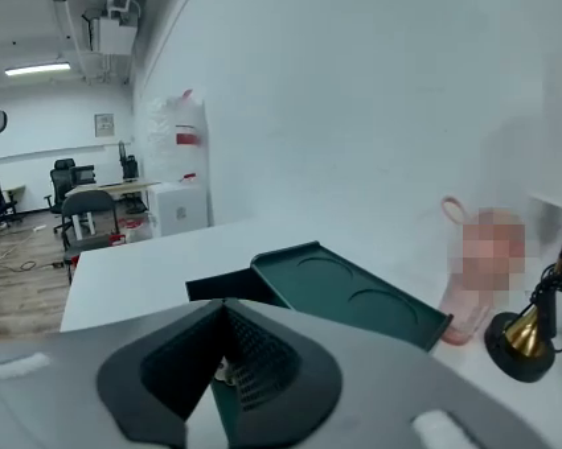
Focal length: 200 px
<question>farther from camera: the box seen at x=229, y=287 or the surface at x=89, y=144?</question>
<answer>the surface at x=89, y=144</answer>
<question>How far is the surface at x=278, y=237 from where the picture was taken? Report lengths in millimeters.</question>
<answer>626 millimeters</answer>
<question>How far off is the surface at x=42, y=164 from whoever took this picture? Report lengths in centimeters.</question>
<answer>245.9 centimeters</answer>
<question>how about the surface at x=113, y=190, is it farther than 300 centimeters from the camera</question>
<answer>no</answer>
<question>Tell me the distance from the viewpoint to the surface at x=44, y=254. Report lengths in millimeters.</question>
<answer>1402 millimeters</answer>
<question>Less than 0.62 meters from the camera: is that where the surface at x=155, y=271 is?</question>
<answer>yes</answer>
